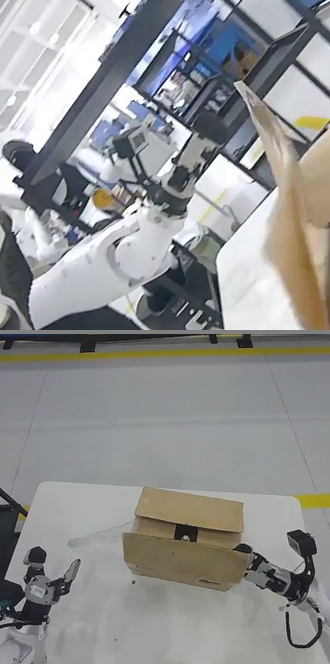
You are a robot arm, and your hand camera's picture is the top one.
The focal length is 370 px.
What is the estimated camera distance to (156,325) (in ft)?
5.467

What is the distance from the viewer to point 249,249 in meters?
0.728

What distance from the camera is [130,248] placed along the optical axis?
59.7 cm

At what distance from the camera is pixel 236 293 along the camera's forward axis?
66.4 cm

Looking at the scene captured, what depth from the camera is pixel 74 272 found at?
2.081ft

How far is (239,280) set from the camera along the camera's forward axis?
68.3 cm

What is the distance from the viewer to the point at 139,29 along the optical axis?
945 mm

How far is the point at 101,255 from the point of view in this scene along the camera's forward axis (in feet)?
2.012
